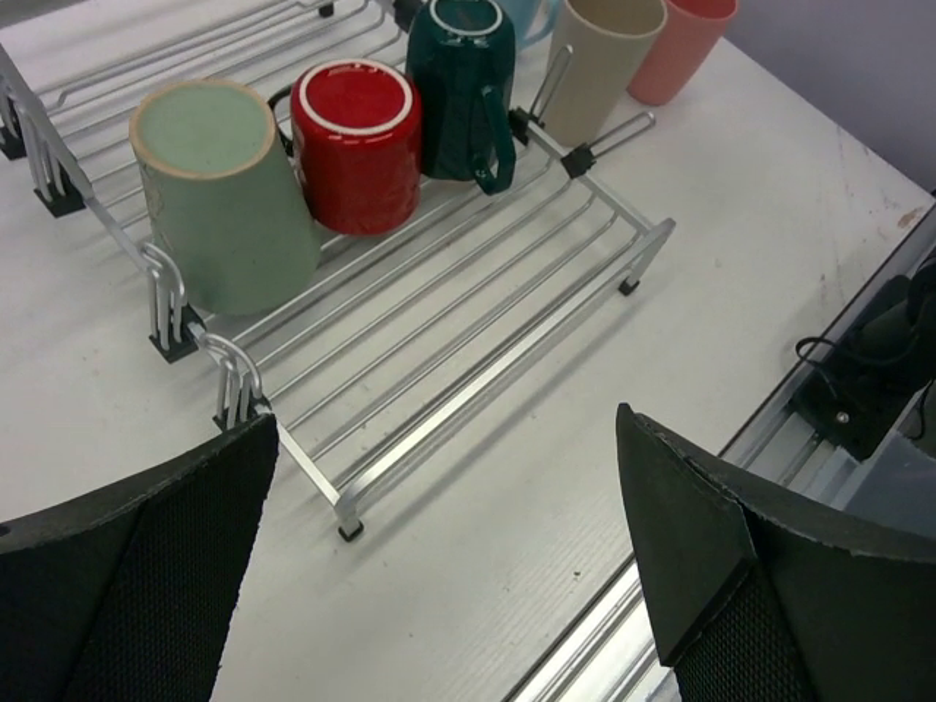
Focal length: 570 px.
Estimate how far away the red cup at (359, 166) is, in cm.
36.3
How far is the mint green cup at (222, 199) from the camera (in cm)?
31.9
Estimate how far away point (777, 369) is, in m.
0.480
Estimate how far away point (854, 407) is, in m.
0.448
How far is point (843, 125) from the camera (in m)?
0.669
